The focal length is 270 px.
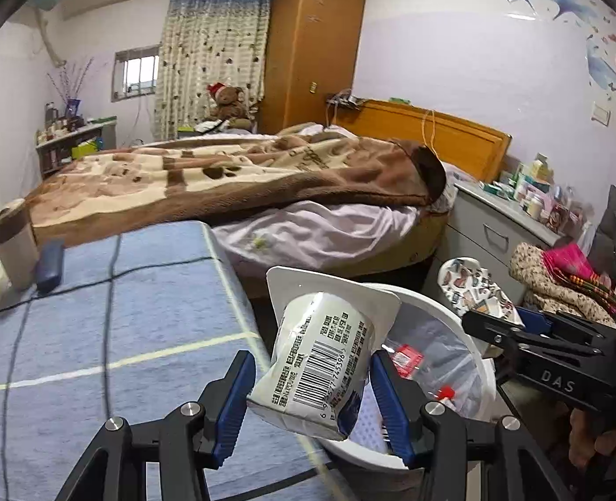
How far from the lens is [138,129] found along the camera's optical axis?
2031 mm

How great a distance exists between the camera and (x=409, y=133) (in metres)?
1.387

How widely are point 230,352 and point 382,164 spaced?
84.7 cm

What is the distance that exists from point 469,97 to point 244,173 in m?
1.201

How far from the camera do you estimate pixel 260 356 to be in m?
0.241

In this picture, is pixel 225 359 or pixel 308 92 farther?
pixel 308 92

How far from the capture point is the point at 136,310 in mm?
265

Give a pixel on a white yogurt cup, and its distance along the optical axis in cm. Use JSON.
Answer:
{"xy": [322, 360], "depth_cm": 9.7}

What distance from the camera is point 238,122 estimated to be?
2.250 m

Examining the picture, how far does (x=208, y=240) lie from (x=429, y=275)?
0.841 metres

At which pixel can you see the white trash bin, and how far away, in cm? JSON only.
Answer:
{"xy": [445, 321], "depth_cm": 31.2}

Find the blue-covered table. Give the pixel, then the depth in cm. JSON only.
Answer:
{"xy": [97, 329], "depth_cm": 23.0}

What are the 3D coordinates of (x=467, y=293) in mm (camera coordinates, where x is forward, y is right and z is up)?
(180, 122, -30)

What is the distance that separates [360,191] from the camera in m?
0.774

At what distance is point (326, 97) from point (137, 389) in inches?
86.86

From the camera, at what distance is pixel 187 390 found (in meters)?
0.196

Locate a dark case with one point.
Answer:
(50, 263)

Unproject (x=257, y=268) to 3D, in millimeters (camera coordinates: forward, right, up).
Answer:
(593, -112, -38)

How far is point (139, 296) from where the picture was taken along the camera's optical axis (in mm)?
284

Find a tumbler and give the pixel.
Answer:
(13,250)

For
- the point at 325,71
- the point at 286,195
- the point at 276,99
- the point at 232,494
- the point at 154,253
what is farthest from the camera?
the point at 276,99

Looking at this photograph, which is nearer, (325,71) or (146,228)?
(146,228)
